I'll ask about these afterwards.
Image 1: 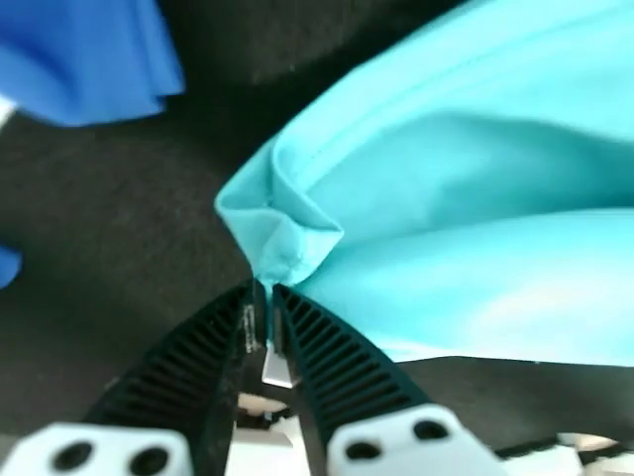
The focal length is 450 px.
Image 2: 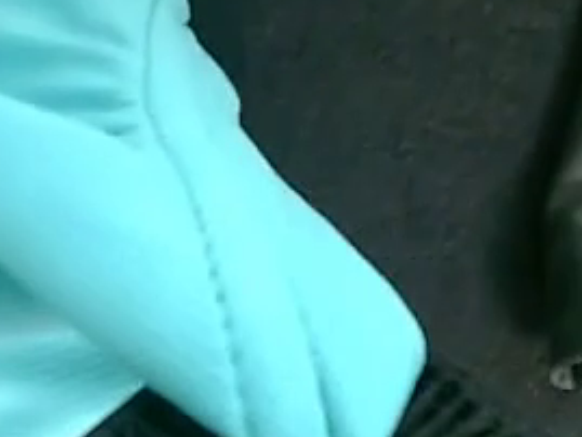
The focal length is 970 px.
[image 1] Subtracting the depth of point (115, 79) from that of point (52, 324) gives 3in.
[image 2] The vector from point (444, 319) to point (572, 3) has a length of 3in.
